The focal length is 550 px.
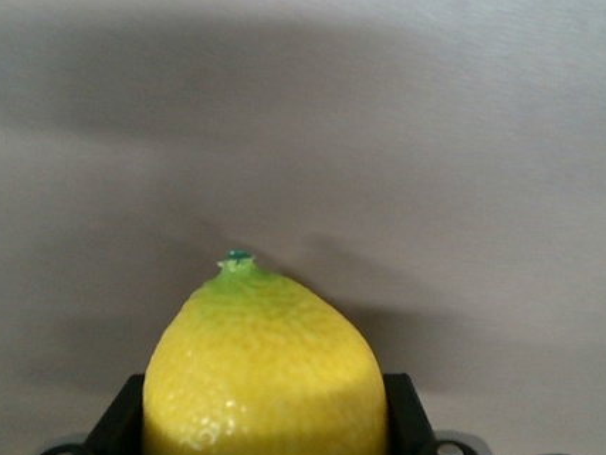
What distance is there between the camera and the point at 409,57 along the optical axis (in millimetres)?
139

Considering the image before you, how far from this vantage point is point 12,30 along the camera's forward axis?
0.472 ft

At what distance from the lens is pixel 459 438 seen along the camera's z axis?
178 millimetres

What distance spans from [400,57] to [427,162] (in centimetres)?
2.9

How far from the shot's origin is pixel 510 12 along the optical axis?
0.439 ft

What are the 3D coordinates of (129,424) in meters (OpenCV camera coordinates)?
(-0.041, 0.047, 0.133)

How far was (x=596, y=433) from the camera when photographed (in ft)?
0.574

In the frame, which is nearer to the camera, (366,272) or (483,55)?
(483,55)

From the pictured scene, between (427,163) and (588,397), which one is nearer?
(427,163)

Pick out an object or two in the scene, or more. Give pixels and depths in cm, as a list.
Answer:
- lemon (264,397): 12.0 cm

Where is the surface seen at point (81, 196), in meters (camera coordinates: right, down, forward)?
(-0.064, -0.009, 0.159)

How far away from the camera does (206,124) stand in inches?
5.87

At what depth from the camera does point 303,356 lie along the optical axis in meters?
0.127

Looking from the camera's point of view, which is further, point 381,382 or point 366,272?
point 366,272

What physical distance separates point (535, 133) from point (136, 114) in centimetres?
10.8

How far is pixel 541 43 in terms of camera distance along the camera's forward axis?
13.6cm

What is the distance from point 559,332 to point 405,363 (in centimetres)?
4.7

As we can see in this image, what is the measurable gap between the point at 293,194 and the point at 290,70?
0.034m
